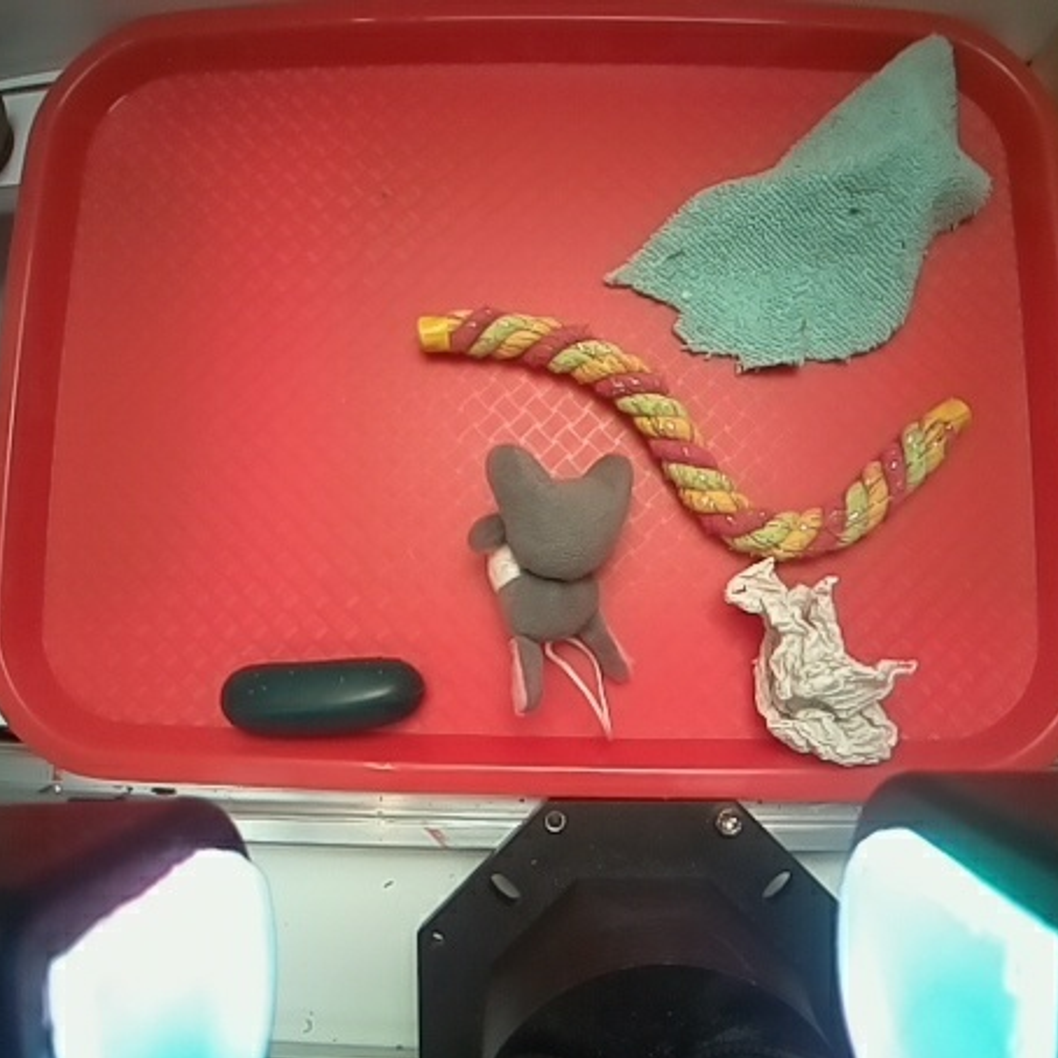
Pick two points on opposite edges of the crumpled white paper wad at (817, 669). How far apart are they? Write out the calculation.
Real size ≈ 8.0 cm
Endpoints: (733, 578), (891, 749)
Apparent size = √((891 - 733)² + (749 - 578)²) = 233 px
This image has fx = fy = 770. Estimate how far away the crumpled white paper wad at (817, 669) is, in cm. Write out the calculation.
Distance = focal length · real size / apparent size = 770 · 8.0 / 233 = 26.4 cm
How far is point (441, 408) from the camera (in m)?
0.288
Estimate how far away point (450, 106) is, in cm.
29.6
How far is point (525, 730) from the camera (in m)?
0.280
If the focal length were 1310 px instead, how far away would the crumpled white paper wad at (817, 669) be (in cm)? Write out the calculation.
Distance = focal length · real size / apparent size = 1310 · 8.0 / 233 = 45.0 cm
